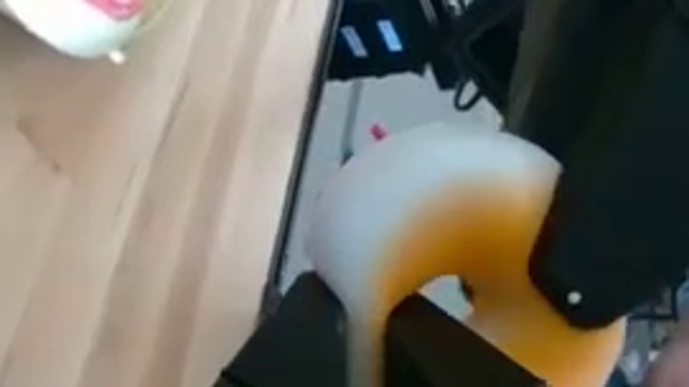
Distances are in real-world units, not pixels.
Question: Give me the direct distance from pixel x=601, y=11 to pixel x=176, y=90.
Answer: approx. 312 mm

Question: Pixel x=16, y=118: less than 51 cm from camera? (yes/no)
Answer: yes

